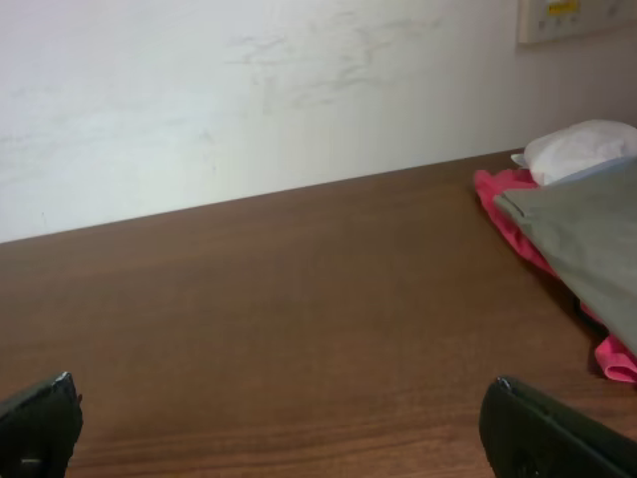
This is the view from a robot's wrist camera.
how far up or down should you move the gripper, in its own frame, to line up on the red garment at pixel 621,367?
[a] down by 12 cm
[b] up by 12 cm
a

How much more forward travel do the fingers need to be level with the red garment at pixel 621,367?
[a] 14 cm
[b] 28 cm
a

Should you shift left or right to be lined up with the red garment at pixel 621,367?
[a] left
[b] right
b

